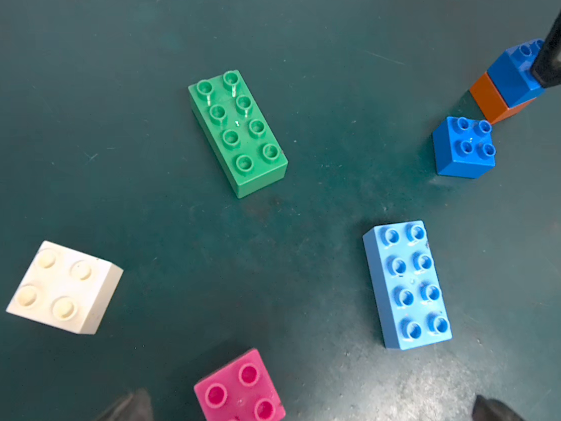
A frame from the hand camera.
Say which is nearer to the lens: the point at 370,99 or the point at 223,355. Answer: The point at 223,355.
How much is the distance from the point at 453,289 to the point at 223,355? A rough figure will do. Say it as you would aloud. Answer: Fourteen centimetres.
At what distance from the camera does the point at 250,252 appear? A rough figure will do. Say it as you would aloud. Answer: Nineteen centimetres.
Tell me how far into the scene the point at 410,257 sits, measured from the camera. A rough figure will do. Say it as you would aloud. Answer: Eighteen centimetres.
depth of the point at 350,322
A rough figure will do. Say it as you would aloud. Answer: Eighteen centimetres.
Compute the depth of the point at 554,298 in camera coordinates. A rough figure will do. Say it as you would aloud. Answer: Twenty centimetres.
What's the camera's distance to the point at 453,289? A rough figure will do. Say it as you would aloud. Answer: Nineteen centimetres.
